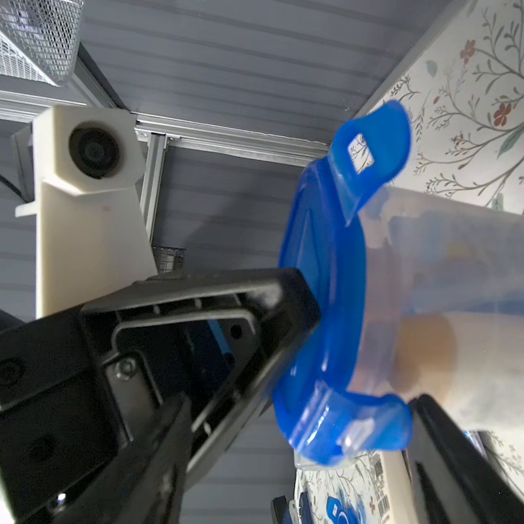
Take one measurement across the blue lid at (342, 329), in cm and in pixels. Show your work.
Physical span ≈ 7.7 cm
Opposite edges: (341, 126), (343, 457)
Span in pixels = sqrt((343 - 341)^2 + (457 - 126)^2) = 331 px
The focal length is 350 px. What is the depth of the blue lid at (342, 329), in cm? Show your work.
Distance from the camera = focal length * physical span / span in pixels = 350 * 7.7 / 331 = 8.1 cm
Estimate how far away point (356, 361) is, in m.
0.08
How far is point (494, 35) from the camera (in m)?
0.25
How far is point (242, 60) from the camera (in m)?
0.51
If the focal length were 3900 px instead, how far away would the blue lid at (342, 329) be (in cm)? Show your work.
Distance from the camera = focal length * physical span / span in pixels = 3900 * 7.7 / 331 = 90.7 cm
